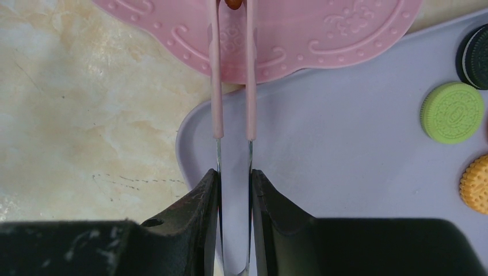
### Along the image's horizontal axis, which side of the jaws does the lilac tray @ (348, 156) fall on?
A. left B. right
B

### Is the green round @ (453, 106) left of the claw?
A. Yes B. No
B

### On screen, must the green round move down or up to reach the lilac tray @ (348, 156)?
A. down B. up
A

